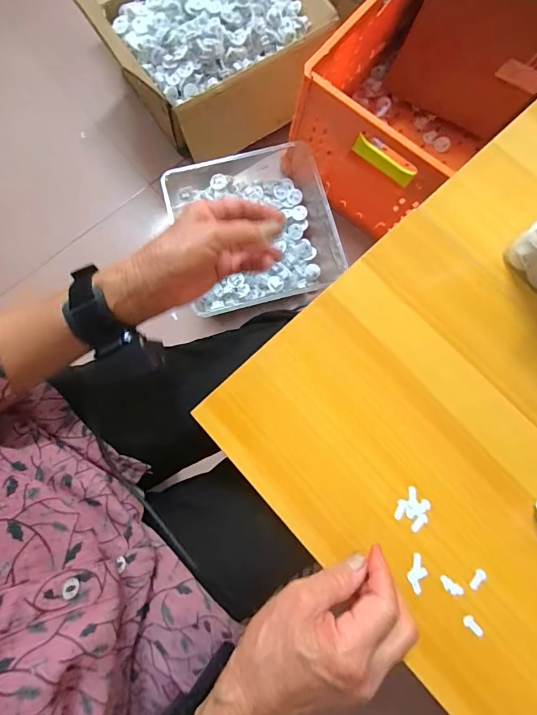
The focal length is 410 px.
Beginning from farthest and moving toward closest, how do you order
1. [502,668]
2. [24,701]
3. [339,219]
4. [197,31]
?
[339,219], [197,31], [502,668], [24,701]

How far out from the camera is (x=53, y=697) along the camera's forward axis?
27.5cm

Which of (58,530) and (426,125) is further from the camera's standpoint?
(426,125)

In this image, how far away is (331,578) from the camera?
0.324 meters

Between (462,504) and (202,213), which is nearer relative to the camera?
(202,213)

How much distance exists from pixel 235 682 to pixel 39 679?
122 mm

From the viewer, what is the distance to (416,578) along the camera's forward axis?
377 millimetres

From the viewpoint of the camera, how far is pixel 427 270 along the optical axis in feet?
1.350

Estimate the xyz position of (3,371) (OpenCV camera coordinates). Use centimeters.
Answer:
(-21.4, 0.8, 31.6)

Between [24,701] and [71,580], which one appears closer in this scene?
[24,701]

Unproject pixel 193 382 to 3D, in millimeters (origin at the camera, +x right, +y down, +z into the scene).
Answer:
(-74, 19, 394)

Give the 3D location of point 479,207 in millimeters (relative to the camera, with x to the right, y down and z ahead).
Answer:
(210, -157, 419)

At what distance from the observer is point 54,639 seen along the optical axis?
0.925 feet

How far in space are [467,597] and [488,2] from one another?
0.899 m

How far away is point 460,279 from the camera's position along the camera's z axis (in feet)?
1.363

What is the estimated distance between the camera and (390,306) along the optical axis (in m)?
0.405

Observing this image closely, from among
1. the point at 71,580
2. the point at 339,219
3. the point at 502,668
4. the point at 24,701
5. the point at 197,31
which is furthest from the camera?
the point at 339,219

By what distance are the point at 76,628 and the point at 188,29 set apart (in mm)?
927

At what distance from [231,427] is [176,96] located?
2.376ft

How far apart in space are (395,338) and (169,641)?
1.107ft

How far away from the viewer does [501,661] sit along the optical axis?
0.380 metres

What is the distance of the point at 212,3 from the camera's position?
2.387 ft

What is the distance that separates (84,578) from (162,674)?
0.146 metres
